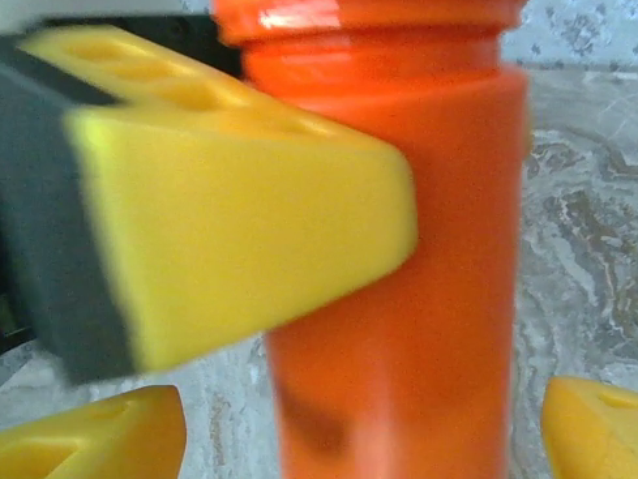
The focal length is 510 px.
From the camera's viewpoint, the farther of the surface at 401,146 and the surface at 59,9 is the surface at 59,9.
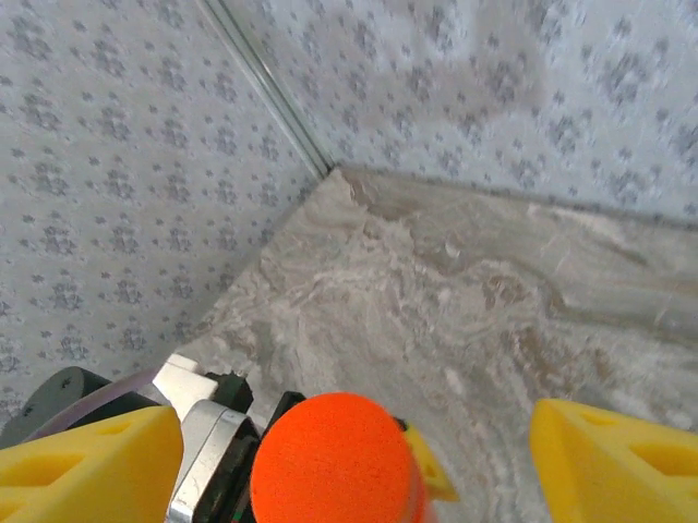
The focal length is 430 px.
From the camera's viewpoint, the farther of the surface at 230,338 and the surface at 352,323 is the surface at 230,338.
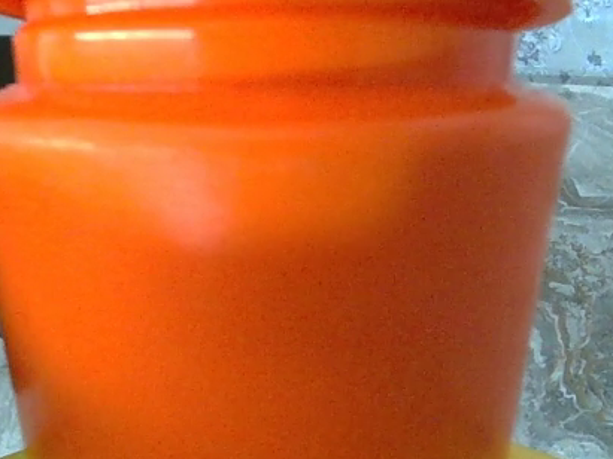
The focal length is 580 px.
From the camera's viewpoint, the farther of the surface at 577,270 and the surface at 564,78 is the surface at 564,78.
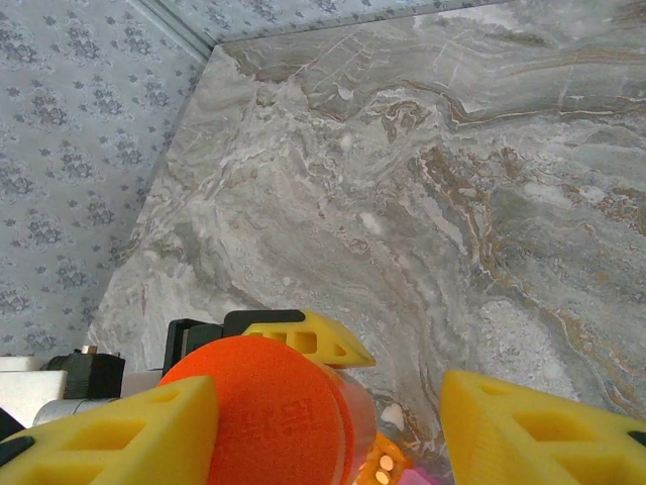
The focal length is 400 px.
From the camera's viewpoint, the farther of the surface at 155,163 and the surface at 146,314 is the surface at 155,163.
